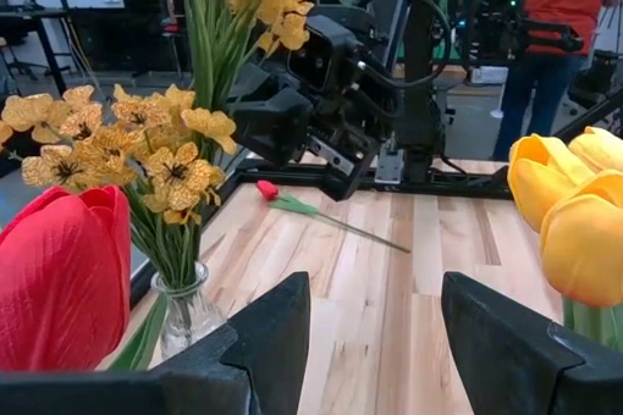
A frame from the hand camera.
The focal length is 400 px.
Left/right direction to push the red tulip near (44, 305) to the green-stemmed orange tulip near (602, 226): right.
The vertical direction in the picture that takes the green-stemmed orange tulip near (602, 226) to the red tulip near (44, 305) is down.
